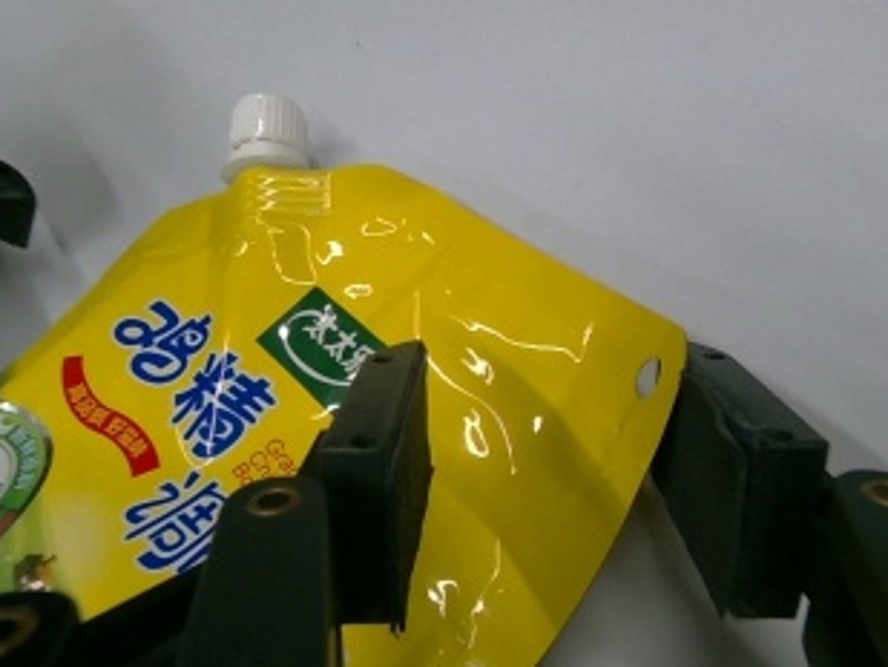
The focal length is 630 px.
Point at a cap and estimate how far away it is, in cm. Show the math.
Location: (265, 116)
Endpoints: (231, 139), (305, 133)
Size in the image = sqrt((305 - 231)^2 + (139 - 133)^2) = 74 px
True size ≈ 1.9 cm
Depth = focal length * true size / size in the image = 630 * 1.9 / 74 = 16.2 cm
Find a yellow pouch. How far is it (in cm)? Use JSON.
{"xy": [56, 490], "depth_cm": 13.4}
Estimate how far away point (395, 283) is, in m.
0.140
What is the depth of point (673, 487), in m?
0.099
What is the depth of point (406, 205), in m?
0.147
